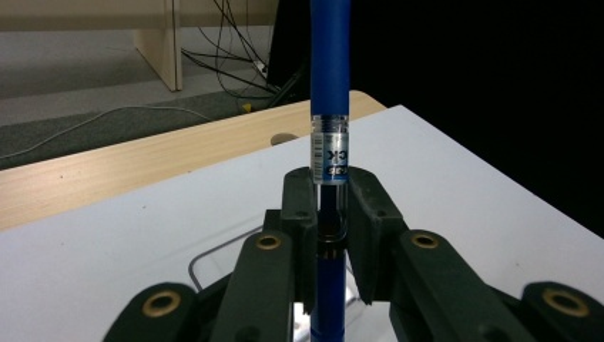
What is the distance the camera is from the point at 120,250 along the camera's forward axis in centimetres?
25.1

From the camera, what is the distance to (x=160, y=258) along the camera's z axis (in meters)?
0.253

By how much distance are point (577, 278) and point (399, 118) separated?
31.0 centimetres

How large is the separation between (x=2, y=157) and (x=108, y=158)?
3.886 feet

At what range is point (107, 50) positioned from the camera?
1865 millimetres

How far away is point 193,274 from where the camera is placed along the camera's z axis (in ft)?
0.819

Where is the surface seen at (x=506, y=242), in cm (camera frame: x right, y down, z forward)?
(23.7, 8.3, 35.6)

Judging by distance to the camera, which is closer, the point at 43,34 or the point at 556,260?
the point at 556,260

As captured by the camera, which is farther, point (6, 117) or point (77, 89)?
point (77, 89)

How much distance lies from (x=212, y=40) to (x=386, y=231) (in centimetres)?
214.1

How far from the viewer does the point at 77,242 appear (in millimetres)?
247

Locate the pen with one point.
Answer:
(328, 107)

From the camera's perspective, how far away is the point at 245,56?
6.697ft

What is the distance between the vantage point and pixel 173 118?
1.537 m

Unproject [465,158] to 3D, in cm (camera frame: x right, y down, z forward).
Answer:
(25.1, -1.9, 47.4)

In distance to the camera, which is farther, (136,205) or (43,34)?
(43,34)

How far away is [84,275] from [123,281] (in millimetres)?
28

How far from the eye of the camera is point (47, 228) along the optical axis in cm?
25.0
